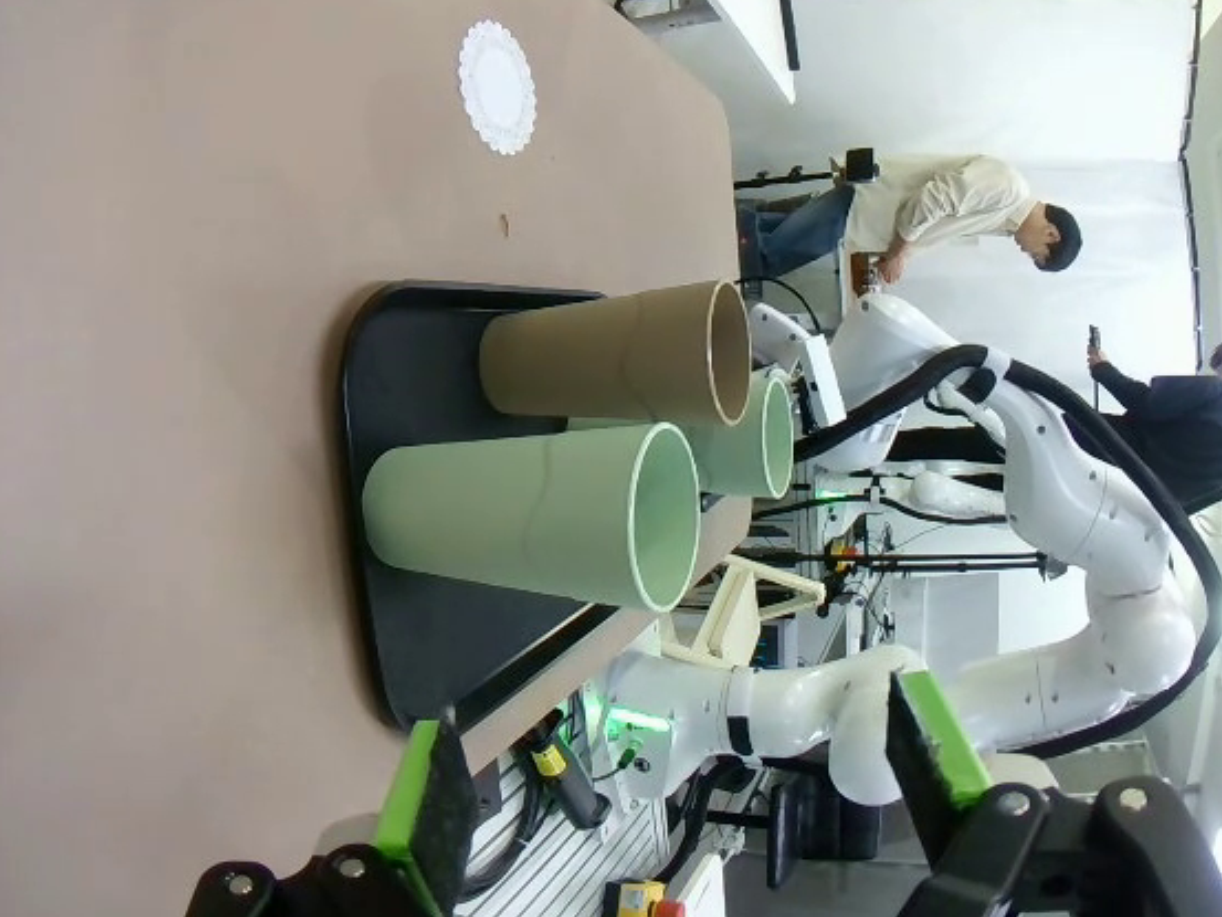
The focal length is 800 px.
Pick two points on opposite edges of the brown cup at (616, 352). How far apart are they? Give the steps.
Real size ≈ 16.3 cm
Endpoints: (480, 352), (750, 352)
Apparent size = 750 - 480 = 270 px
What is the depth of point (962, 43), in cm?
262.4
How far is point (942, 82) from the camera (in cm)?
278.9
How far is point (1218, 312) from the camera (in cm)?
343.4
